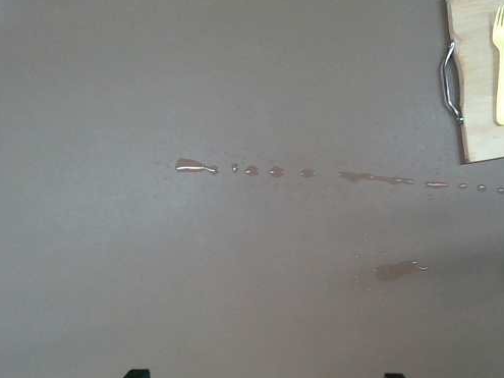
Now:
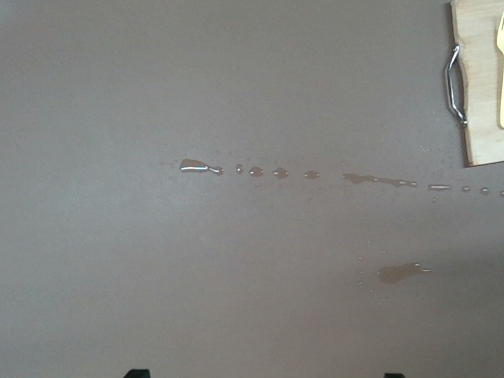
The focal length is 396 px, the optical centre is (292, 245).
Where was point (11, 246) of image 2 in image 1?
[8, 247]
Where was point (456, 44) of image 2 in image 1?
[451, 40]
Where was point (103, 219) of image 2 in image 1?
[99, 220]
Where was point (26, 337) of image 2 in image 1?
[25, 338]
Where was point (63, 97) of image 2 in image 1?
[58, 98]
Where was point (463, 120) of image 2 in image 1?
[459, 117]
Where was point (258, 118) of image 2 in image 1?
[253, 117]
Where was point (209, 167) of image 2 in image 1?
[205, 167]
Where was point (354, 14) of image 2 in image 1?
[349, 12]
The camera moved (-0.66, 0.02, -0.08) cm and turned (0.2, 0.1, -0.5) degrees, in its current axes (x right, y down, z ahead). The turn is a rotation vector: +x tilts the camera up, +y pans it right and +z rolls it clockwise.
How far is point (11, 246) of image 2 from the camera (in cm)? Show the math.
Match in image 1: (8, 247)
Lens distortion: small
Corrected for the turn = (8, 247) rotated by (-0.2, -0.1, 0.5) degrees = (7, 246)
Disparity in x = 7 - 11 = -4 px, too small to triangulate
Depth by eye ≈ 59.9 cm
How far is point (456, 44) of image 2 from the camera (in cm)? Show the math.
Match in image 1: (451, 40)
Lens distortion: small
Corrected for the turn = (451, 40) rotated by (-0.2, -0.1, 0.5) degrees = (452, 43)
Disparity in x = 452 - 456 = -4 px, too small to triangulate
Depth by eye ≈ 56.5 cm
